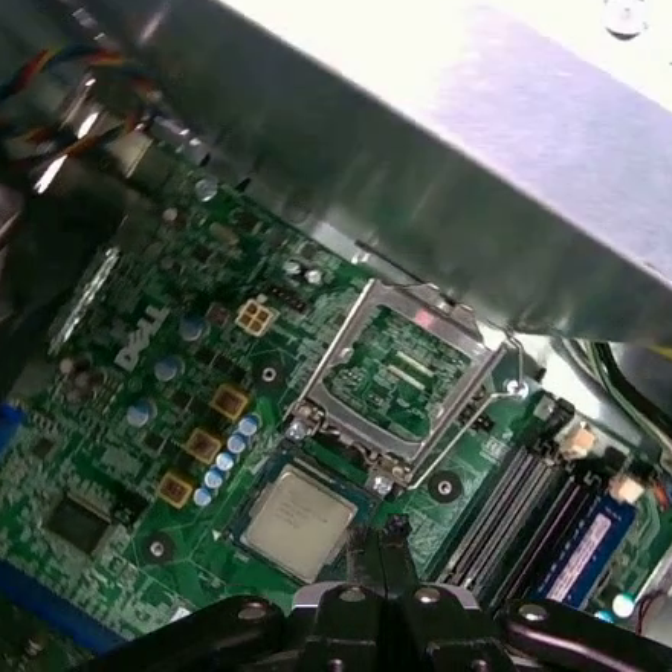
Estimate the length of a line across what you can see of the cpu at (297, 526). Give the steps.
Physical size ~ 3.5 cm
Endpoints: (273, 563), (326, 484)
Size in pixels = sqrt((326 - 273)**2 + (563 - 484)**2) = 95 px
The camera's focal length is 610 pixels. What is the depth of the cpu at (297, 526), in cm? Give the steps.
Distance from the camera = focal length * physical size / size in pixels = 610 * 3.5 / 95 = 22.5 cm
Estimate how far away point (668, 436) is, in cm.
21.1
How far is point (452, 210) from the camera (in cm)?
10.5
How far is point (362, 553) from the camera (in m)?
0.141
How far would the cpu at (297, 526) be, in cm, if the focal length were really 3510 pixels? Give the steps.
Distance from the camera = focal length * physical size / size in pixels = 3510 * 3.5 / 95 = 129.3 cm
